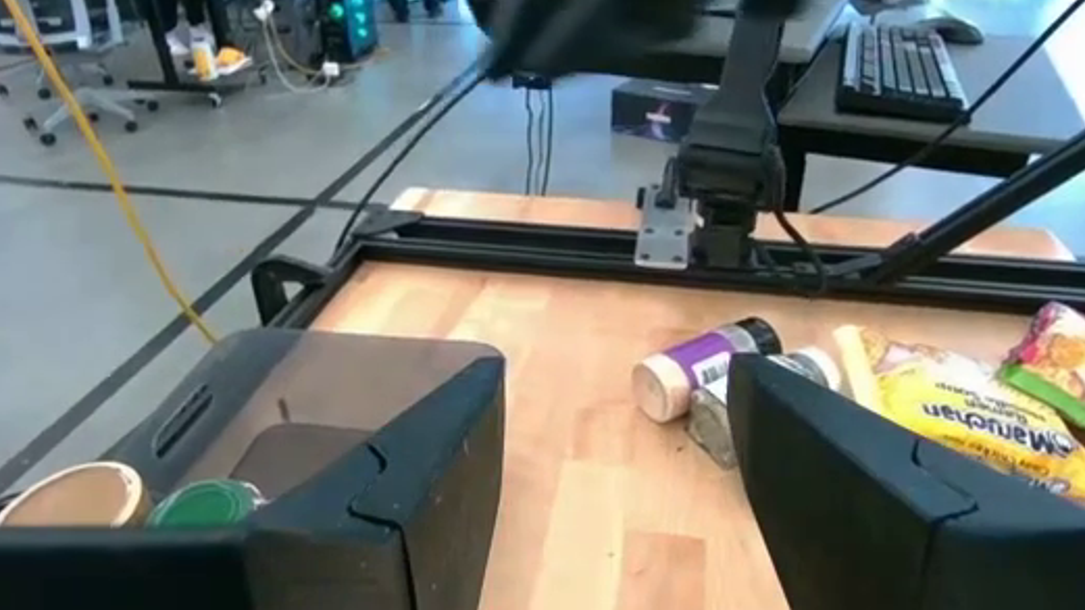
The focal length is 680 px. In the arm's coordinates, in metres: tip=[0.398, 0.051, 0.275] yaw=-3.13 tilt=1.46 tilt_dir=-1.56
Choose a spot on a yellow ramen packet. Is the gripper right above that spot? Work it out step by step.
Yellow ramen packet: pixel (961, 423)
Where the gripper would land: below the image
Error right in the image ≈ 0.239 m
Error up in the image ≈ 0.234 m
Image right, in the arm's axes = (cos(yaw), sin(yaw)) = (cos(-3.13), sin(-3.13)) = (-1.000, -0.012)
Image up, in the arm's axes = (-sin(yaw), cos(yaw)) = (0.012, -1.000)
Move = error right × image right + error up × image up = 0.239 × (-1.000, -0.012) + 0.234 × (0.012, -1.000) = (-0.236, -0.237) m
New position = tip + move = (0.398, 0.051) + (-0.236, -0.237) = (0.162, -0.186) m
Distance to move = √((-0.236)² + (-0.237)²) = 0.334 m
Lined up (within 0.02 m)? 0.334 ≥ 0.02, so no
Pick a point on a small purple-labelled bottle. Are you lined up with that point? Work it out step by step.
Small purple-labelled bottle: pixel (694, 373)
Where the gripper would land: below the image
Error right in the image ≈ 0.086 m
Error up in the image ≈ 0.297 m
Image right, in the arm's axes = (cos(yaw), sin(yaw)) = (cos(-3.13), sin(-3.13)) = (-1.000, -0.012)
Image up, in the arm's axes = (-sin(yaw), cos(yaw)) = (0.012, -1.000)
Move = error right × image right + error up × image up = 0.086 × (-1.000, -0.012) + 0.297 × (0.012, -1.000) = (-0.082, -0.298) m
New position = tip + move = (0.398, 0.051) + (-0.082, -0.298) = (0.316, -0.247) m
Distance to move = √((-0.082)² + (-0.298)²) = 0.309 m
Lined up (within 0.02 m)? 0.309 ≥ 0.02, so no
